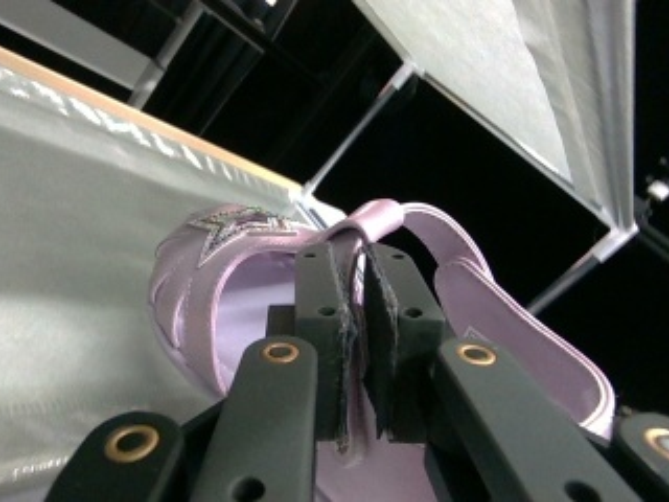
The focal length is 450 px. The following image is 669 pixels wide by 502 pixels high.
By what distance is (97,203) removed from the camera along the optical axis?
0.24 meters

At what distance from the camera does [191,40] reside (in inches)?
70.14

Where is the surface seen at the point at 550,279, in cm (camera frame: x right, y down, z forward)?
(56.3, 7.4, 121.5)

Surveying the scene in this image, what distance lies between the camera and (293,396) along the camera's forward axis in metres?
0.06

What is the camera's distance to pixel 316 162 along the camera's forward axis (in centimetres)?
170.0

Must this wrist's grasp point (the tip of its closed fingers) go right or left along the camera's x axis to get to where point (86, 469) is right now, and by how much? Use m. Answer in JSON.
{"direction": "left", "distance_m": 0.032}

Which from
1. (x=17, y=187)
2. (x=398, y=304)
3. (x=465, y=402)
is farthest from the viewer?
(x=17, y=187)

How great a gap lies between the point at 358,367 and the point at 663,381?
1.25 meters

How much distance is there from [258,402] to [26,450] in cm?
10.7

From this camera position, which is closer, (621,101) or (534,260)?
(621,101)

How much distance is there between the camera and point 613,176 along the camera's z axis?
0.24 m

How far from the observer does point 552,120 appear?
0.25m

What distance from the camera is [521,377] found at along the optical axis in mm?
67

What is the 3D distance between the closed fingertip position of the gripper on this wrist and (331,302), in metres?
0.03

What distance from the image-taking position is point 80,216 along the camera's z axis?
225mm

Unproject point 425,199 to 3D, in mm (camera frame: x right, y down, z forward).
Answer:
(275, -156, 1401)

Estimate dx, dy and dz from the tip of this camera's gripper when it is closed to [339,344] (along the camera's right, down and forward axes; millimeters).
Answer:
(-3, 10, -32)

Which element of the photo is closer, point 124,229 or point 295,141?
point 124,229

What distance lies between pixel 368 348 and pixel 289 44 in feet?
5.73

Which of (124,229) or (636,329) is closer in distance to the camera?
(124,229)

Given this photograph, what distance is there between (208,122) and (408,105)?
0.80 m

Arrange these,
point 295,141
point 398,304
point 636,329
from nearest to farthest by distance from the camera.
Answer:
1. point 398,304
2. point 636,329
3. point 295,141

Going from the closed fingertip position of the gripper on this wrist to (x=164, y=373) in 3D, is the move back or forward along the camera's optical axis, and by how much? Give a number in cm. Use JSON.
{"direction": "forward", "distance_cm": 7.3}

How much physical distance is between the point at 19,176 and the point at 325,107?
1437 mm

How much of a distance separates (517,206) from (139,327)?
123.2 centimetres

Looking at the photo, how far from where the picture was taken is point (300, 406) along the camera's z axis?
60 millimetres

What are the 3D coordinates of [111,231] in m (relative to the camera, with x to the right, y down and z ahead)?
(-0.119, -0.011, 0.234)
